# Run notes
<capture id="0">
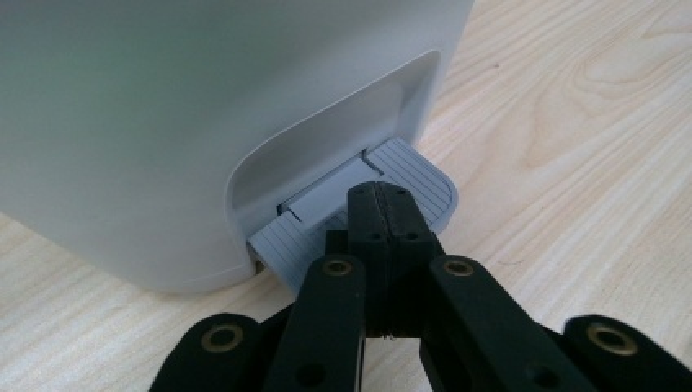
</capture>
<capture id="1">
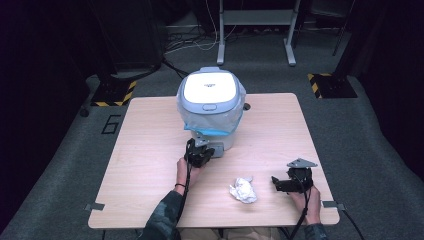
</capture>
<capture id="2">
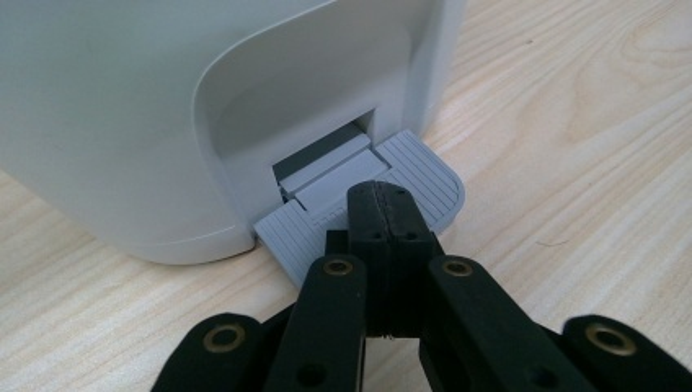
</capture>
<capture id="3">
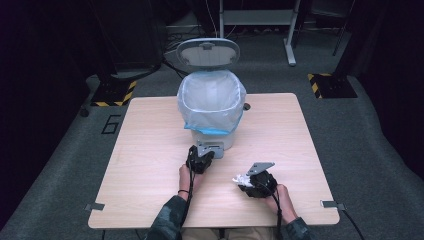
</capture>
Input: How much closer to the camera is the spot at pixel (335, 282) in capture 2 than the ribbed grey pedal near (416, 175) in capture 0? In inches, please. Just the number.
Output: 1.9
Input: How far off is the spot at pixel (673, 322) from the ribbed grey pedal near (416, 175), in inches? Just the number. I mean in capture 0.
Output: 4.7
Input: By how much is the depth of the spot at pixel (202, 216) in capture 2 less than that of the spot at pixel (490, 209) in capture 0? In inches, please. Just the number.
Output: 2.4
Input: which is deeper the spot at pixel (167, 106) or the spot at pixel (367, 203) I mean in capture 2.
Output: spot at pixel (367, 203)
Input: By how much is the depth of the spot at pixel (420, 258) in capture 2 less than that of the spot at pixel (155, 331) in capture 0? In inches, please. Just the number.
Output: 1.9
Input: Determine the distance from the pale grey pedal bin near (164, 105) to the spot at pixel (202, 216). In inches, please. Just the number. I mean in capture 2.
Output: 1.6
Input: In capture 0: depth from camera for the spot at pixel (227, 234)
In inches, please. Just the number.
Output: 3.8
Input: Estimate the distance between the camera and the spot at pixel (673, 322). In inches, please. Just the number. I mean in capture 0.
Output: 5.3
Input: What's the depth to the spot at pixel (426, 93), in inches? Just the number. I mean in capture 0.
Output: 4.6
